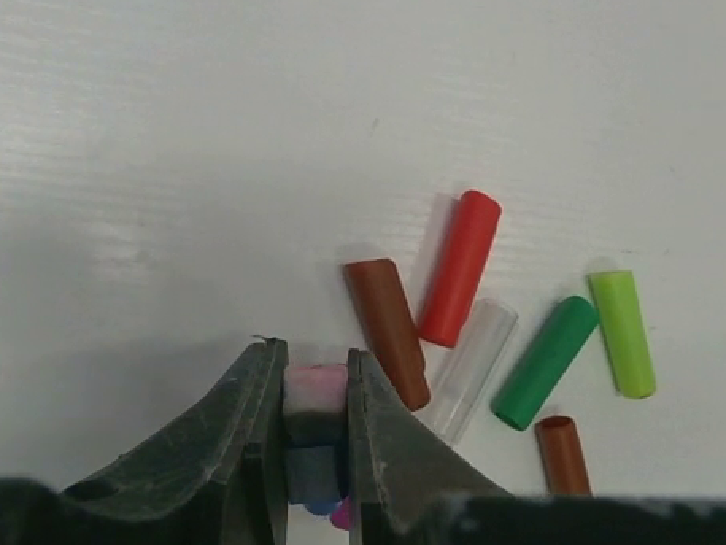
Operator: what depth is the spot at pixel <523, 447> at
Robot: Its depth is about 20.6 centimetres.
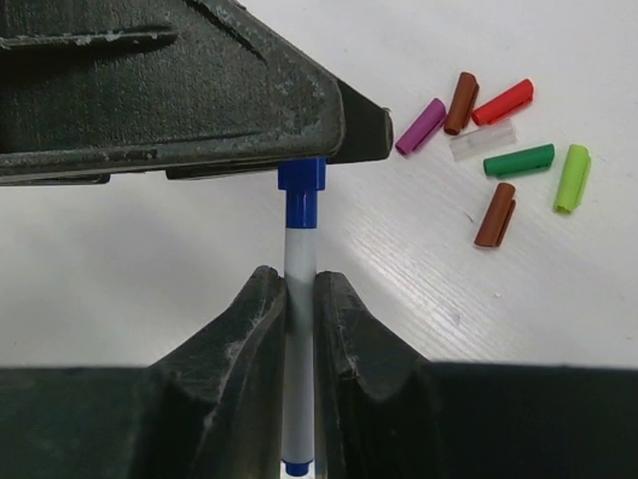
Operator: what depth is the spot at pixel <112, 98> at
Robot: Its depth is about 9.8 centimetres.
